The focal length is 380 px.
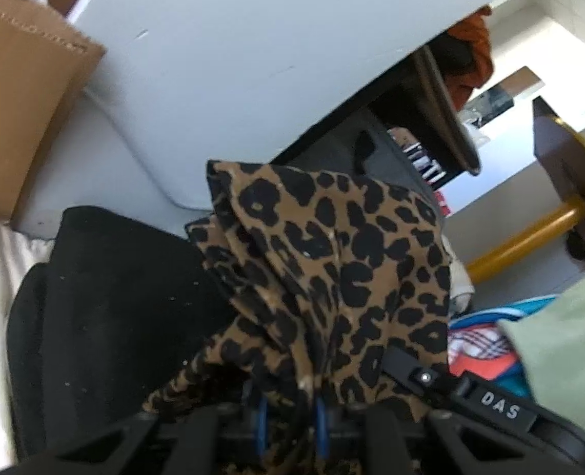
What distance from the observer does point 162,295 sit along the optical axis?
1.098 ft

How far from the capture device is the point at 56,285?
26.1 centimetres

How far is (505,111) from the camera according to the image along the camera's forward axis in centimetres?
281.0

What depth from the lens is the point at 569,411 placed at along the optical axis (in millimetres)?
214

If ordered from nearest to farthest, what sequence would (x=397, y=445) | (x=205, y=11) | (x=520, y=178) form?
(x=397, y=445) → (x=205, y=11) → (x=520, y=178)

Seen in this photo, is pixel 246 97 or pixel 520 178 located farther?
pixel 520 178

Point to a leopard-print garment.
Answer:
[334, 272]

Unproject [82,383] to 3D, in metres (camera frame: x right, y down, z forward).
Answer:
(-0.156, 0.102, 0.233)

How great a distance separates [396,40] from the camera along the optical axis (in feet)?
0.987

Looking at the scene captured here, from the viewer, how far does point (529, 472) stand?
0.053m

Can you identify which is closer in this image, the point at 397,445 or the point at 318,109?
the point at 397,445

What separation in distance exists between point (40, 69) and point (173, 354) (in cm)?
25.3

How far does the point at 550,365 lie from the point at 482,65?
827 millimetres

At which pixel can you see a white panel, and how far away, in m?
(251, 41), 0.269 m

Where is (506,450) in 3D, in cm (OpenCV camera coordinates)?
(5.0, 4.7, 6.6)

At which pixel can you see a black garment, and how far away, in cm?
[108,308], 28.5 cm

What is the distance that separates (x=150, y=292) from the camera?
32.7cm

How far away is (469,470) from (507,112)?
11.452 feet

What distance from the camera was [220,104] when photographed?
30.8 cm

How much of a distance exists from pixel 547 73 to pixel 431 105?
3004mm
